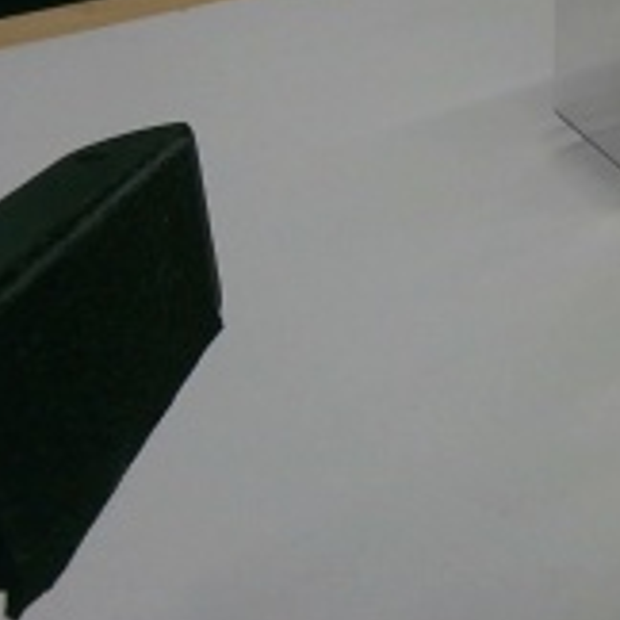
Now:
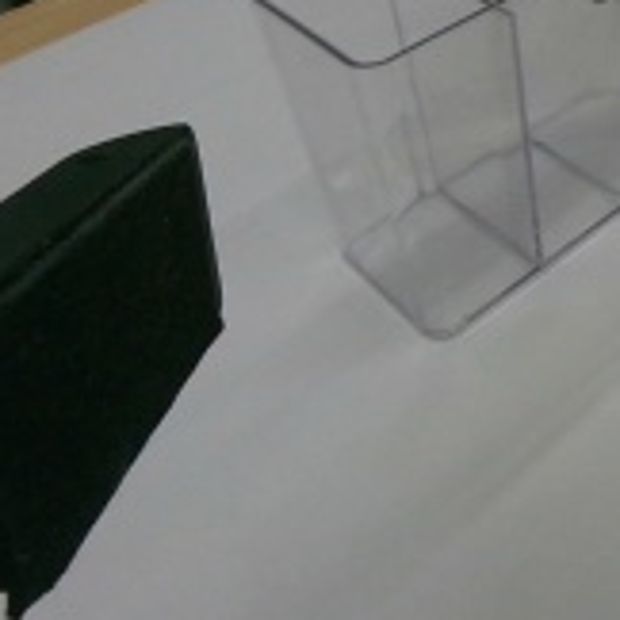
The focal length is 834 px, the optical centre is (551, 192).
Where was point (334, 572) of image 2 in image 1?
[534, 347]
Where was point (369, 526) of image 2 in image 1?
[565, 322]
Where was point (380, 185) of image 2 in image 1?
out of view
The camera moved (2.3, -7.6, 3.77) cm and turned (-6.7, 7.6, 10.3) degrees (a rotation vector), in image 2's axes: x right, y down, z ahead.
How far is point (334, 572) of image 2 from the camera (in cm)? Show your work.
In image 1: (534, 347)
Lens distortion: small
With the camera's turn undone = (534, 347) rotated by (6.7, -7.6, -10.3) degrees = (443, 260)
Disparity in y = 260 - 572 = -312 px
Pixels from centre = 260 - 192 = 68 px
Depth = (focal length · move down - pixels from centre · move ahead) / disparity = (834 · (-7.6) - 68 · 3.77) / (-312) = (-6338.4 - 256.36) / (-312) = -6594.76 / (-312) = 21.1 cm
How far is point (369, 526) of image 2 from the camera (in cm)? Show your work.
In image 1: (565, 322)
Lens distortion: small
With the camera's turn undone = (565, 322) rotated by (6.7, -7.6, -10.3) degrees = (469, 230)
Disparity in y = 230 - 526 = -296 px
Pixels from centre = 230 - 192 = 38 px
Depth = (focal length · move down - pixels from centre · move ahead) / disparity = (834 · (-7.6) - 38 · 3.77) / (-296) = (-6338.4 - 143.26) / (-296) = -6481.66 / (-296) = 21.9 cm
